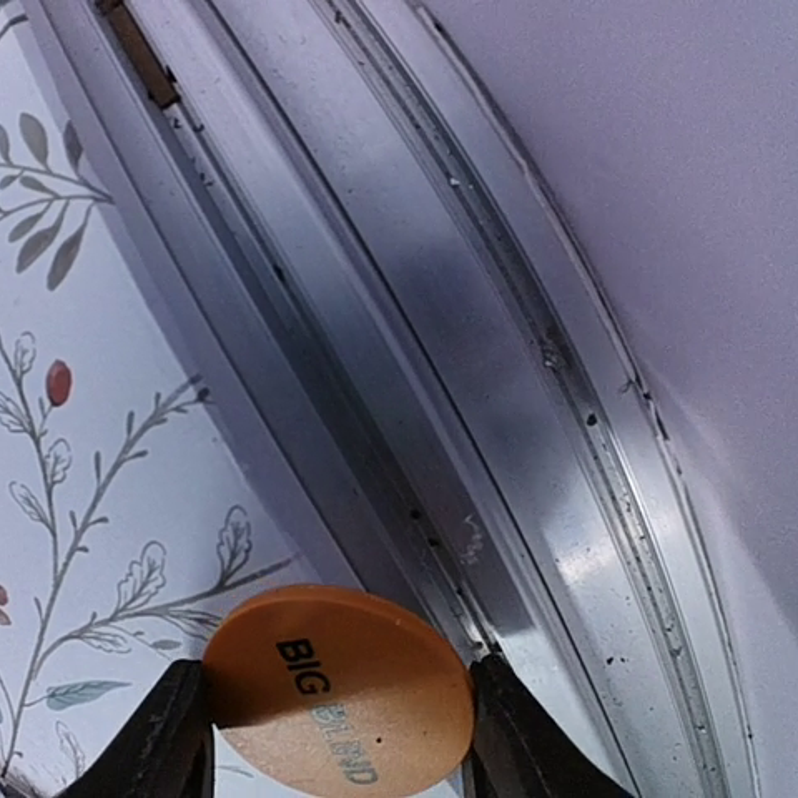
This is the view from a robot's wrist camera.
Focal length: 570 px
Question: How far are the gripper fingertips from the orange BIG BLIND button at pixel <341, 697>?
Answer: roughly 1.3 cm

